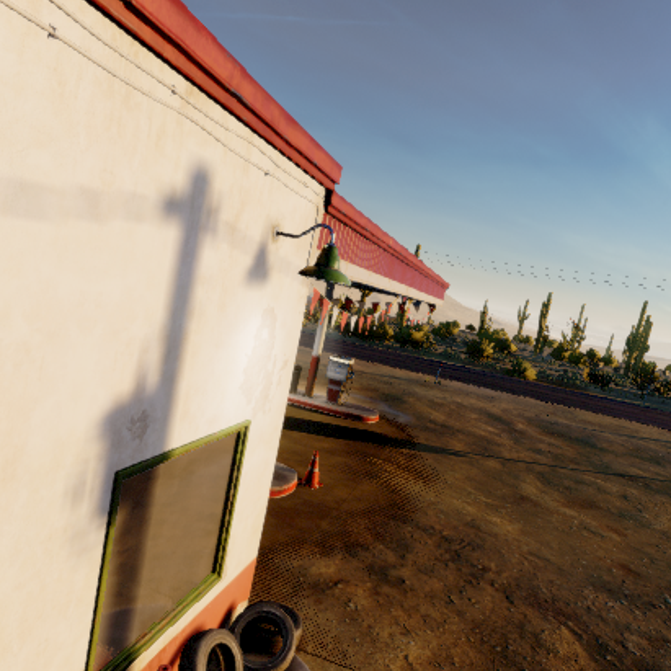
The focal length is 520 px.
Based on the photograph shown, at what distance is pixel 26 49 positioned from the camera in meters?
2.09

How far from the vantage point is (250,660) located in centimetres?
490

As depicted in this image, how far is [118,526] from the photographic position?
10.9ft

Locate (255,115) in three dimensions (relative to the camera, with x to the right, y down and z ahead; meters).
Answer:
(-0.53, -1.47, 3.63)

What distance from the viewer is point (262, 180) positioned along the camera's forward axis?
4.04 meters

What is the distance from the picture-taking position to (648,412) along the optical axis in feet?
93.0

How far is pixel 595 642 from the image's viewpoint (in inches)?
258

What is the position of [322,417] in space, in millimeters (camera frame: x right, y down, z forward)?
(-368, 2507, 15704)

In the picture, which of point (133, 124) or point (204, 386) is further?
point (204, 386)

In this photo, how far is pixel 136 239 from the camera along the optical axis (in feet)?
9.41

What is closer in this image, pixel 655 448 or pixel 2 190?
pixel 2 190

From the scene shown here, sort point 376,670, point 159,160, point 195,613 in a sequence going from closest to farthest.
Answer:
point 159,160 < point 195,613 < point 376,670

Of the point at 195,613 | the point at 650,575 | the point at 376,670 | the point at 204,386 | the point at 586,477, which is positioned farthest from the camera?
the point at 586,477

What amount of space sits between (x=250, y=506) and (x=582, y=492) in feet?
35.1

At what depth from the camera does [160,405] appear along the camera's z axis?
3395 mm

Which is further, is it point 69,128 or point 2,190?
point 69,128

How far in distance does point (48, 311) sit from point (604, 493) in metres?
14.1

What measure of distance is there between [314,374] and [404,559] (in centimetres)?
966

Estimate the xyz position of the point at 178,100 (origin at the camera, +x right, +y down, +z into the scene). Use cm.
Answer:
(-85, -127, 297)

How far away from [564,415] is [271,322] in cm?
2102

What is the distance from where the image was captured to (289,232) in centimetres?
473

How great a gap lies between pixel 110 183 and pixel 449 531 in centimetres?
846

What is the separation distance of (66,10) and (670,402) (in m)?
42.3
